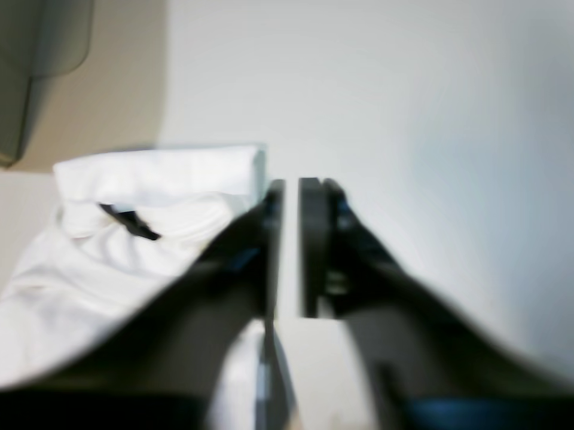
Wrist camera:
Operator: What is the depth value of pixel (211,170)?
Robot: Approx. 27.9 centimeters
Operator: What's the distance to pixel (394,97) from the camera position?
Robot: Approx. 29.0 centimeters
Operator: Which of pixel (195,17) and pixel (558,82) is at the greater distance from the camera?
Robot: Pixel (195,17)
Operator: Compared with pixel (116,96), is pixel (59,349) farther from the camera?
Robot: No
